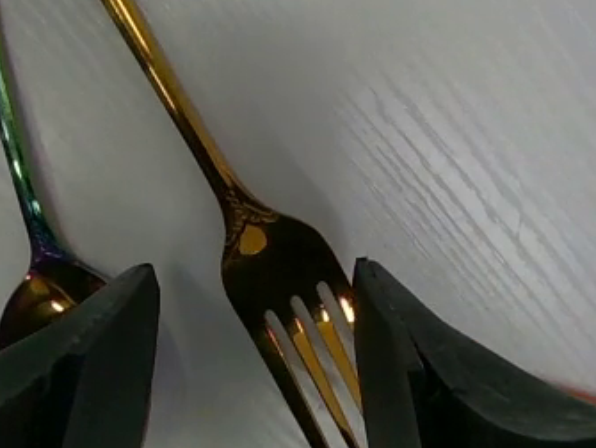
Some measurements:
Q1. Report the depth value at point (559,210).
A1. 0.163 meters

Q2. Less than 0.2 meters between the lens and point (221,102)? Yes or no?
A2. Yes

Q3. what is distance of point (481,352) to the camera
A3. 0.095 meters

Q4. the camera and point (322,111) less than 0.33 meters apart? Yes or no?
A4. Yes

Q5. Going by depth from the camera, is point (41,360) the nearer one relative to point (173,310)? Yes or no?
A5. Yes

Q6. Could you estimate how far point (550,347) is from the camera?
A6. 0.173 meters

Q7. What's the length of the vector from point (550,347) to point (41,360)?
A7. 0.126 meters

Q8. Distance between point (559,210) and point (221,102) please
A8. 0.081 meters

